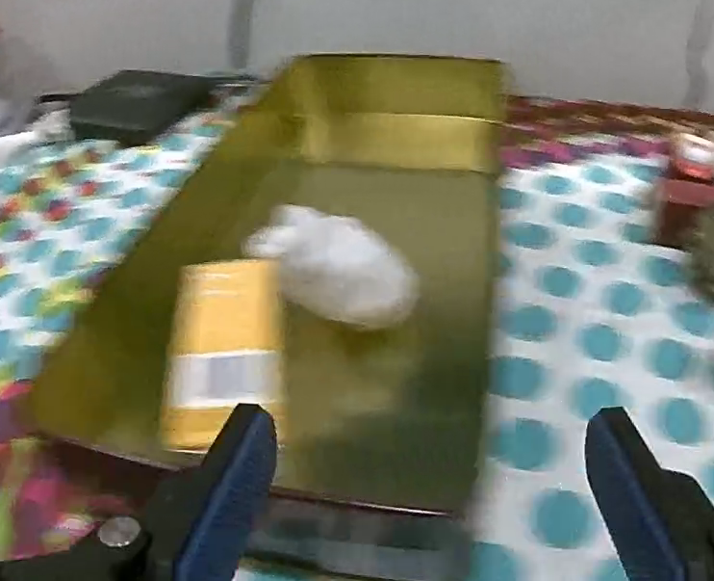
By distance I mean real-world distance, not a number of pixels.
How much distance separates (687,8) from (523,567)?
44.1 cm

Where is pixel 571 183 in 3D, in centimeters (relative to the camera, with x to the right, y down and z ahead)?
(13.7, -6.8, 35.6)

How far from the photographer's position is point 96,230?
0.352m

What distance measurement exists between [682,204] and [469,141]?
16.2 cm

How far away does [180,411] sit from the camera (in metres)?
0.167

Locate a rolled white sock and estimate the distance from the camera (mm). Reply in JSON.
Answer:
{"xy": [348, 264], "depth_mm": 233}

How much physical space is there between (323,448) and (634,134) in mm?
338

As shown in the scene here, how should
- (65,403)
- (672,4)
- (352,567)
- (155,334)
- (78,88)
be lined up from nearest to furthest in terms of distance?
(352,567), (65,403), (155,334), (672,4), (78,88)

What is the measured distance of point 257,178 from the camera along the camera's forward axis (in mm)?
372

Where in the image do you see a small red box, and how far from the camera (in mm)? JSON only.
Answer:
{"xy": [685, 197], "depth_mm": 284}

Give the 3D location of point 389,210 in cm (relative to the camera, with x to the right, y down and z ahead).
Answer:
(1.8, -4.6, 33.9)

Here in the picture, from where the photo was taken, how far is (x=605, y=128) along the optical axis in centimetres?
41.2

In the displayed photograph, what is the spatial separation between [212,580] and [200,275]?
0.494 ft

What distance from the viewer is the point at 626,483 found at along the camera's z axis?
0.086 metres

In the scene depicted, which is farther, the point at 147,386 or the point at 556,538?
the point at 147,386

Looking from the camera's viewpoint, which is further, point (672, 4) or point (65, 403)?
point (672, 4)

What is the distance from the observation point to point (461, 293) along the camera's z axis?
28.2 cm

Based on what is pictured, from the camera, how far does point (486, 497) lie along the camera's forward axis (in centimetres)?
20.1

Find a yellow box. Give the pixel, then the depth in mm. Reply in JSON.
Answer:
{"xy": [223, 351], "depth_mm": 186}

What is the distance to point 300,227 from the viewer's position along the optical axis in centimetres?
22.8

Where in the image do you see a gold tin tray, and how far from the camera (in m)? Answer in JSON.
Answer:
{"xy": [440, 409], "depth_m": 0.233}
